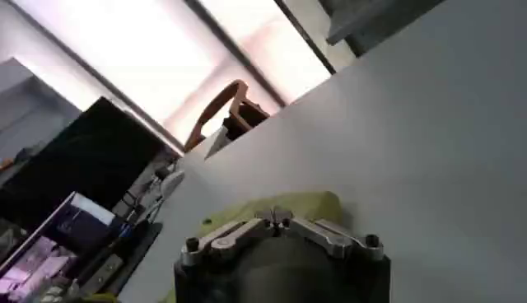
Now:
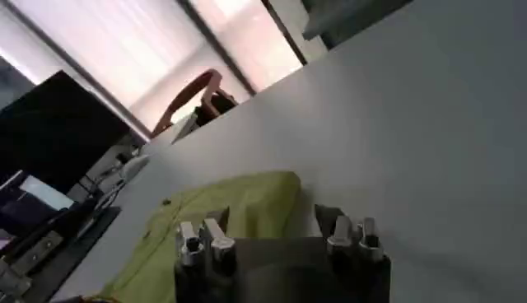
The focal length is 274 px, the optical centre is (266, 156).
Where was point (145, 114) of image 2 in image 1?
[177, 128]
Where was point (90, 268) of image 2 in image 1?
[140, 283]
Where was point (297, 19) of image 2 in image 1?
[320, 25]
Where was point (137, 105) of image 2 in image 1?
[168, 120]
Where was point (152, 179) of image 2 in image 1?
[190, 195]
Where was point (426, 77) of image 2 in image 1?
[465, 86]
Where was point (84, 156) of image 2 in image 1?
[126, 174]
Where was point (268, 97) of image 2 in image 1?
[297, 109]
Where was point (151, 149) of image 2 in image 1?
[186, 164]
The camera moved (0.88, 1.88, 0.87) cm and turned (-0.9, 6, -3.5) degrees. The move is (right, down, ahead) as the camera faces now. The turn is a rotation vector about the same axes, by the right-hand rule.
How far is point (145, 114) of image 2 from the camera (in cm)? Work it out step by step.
Same point in image 1: (177, 128)
Lens distortion: small
Without the rotation = (177, 128) rotated by (0.9, -6, 3.5) degrees = (146, 116)
Disparity in y = 116 - 114 = 2 px, too small to triangulate
Depth ≈ 252.8 cm
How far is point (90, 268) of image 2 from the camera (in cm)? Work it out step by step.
Same point in image 1: (140, 283)
Lens distortion: small
Without the rotation = (140, 283) rotated by (0.9, -6, 3.5) degrees = (96, 276)
Disparity in y = 276 - 268 = 8 px, too small to triangulate
Depth ≈ 54.1 cm
